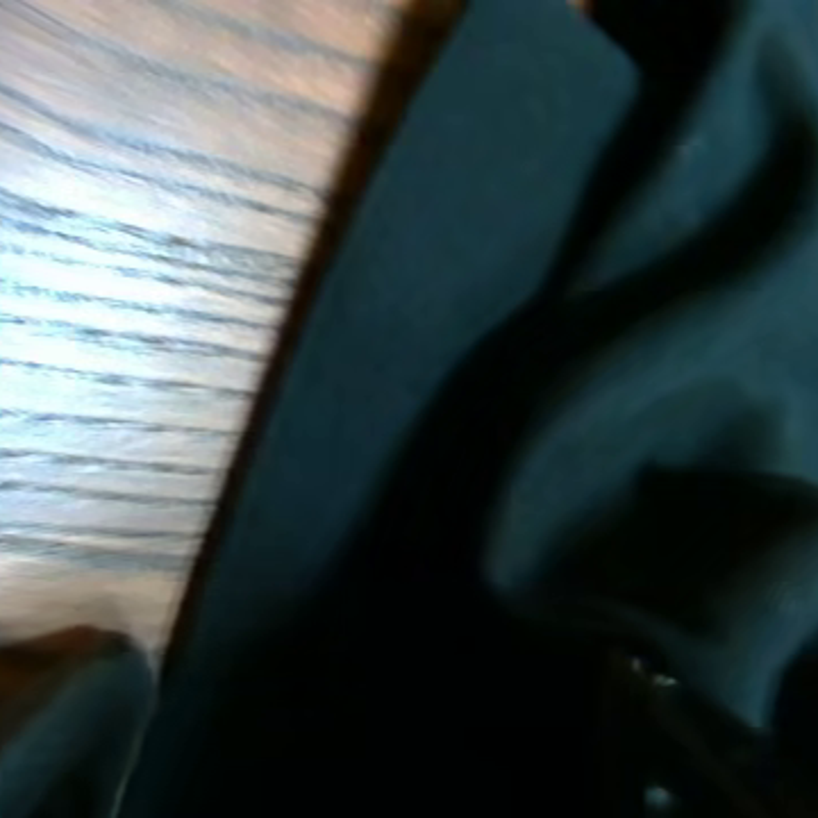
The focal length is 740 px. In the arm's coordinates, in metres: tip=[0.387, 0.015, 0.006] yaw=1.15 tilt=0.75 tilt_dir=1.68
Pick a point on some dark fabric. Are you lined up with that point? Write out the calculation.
Dark fabric: pixel (655, 421)
Where the gripper would land, going straight down: (278, 623)
Offset right in the image ≈ 0.078 m
Offset up in the image ≈ 0.026 m
Image right, in the arm's axes = (cos(yaw), sin(yaw)) = (cos(1.15), sin(1.15)) = (0.408, 0.913)
Image up, in the arm's axes = (-sin(yaw), cos(yaw)) = (-0.913, 0.408)
Move = offset right * image right + offset up * image up = 0.078 * (0.408, 0.913) + 0.026 * (-0.913, 0.408) = (0.008, 0.082) m
New position = tip + move = (0.387, 0.015) + (0.008, 0.082) = (0.395, 0.097) m
Length of the move = sqrt(0.008^2 + 0.082^2) = 0.082 m
Lined up (within 0.02 m)? 0.082 >= 0.02, so no
